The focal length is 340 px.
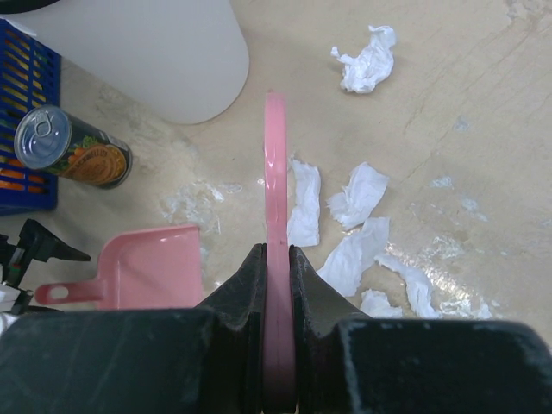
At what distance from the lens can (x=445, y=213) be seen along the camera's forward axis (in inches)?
14.61

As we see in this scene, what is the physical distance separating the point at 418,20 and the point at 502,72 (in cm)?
11.7

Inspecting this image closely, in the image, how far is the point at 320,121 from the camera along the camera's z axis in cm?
41.9

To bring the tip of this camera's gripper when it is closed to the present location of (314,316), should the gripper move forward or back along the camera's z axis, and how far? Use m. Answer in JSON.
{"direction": "back", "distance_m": 0.073}

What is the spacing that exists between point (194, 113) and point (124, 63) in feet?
0.427

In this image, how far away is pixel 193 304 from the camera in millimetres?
419

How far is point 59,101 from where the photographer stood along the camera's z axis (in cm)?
51.4

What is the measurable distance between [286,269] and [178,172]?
369mm

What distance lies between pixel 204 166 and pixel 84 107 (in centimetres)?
22.4

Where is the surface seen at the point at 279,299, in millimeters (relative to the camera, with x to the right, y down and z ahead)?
(-1, 27, 107)

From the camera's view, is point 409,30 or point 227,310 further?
point 409,30

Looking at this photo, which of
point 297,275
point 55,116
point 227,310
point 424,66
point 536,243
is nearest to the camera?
point 227,310

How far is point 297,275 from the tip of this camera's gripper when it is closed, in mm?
41

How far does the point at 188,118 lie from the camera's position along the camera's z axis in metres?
0.436

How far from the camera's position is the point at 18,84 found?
0.436 m

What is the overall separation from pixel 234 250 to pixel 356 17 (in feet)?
1.095

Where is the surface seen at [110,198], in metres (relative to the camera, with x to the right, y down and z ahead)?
(-0.239, -0.019, 0.469)

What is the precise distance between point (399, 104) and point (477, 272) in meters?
0.208

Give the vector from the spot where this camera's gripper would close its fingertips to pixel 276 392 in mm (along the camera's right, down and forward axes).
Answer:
(0, 32, -56)

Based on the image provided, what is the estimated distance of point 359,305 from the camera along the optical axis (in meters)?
0.373

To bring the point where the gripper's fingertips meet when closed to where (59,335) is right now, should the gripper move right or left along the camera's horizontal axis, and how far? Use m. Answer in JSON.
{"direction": "left", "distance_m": 0.020}

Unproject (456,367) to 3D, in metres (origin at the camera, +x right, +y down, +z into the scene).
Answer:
(0.016, 0.014, 0.031)

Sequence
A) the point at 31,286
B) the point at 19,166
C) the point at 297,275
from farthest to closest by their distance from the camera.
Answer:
1. the point at 31,286
2. the point at 19,166
3. the point at 297,275

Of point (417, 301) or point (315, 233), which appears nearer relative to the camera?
point (417, 301)

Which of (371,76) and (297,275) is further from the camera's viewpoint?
(371,76)

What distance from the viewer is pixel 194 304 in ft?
1.373

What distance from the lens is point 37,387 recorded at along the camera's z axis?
30 millimetres
